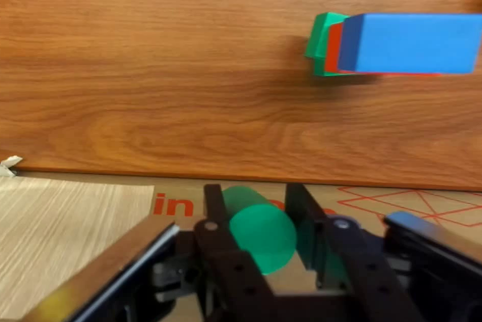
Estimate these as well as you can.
1. Camera-to-green block near 328,19 range, in inches? Format: JSON
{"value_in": 9.4}
2. How far into the scene is the blue block near 410,43, counting from the camera, in inches? Format: JSON
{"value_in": 7.4}
3. Width of the blue block near 410,43 please. Report lengths in inches. Format: JSON
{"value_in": 1.1}
4. Quick check: how far is the green block near 328,19 from the blue block near 410,43, in inches? Format: JSON
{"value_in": 2.6}
